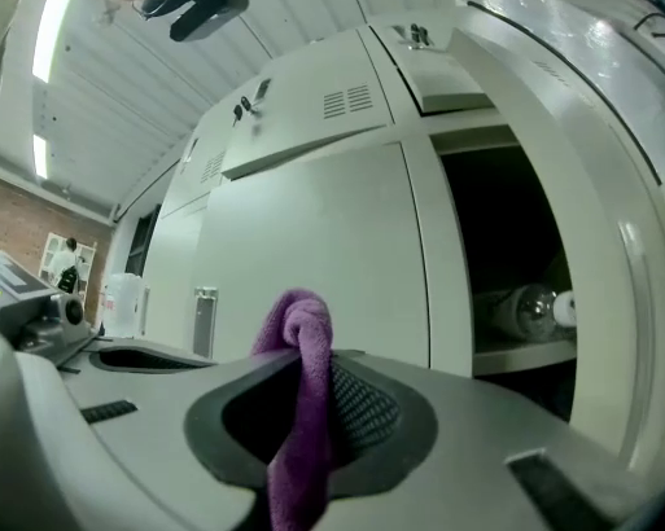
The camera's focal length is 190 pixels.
I'm trying to tell which is farther from the camera, the spot at pixel (x=213, y=320) or the cloth at (x=314, y=361). the spot at pixel (x=213, y=320)
How far away from the viewer does the spot at pixel (x=149, y=194) sit? Measure in cm. 203.8 cm
How far is the spot at pixel (x=341, y=223) from where the picture was taken? Measure in cm. 17.6 cm
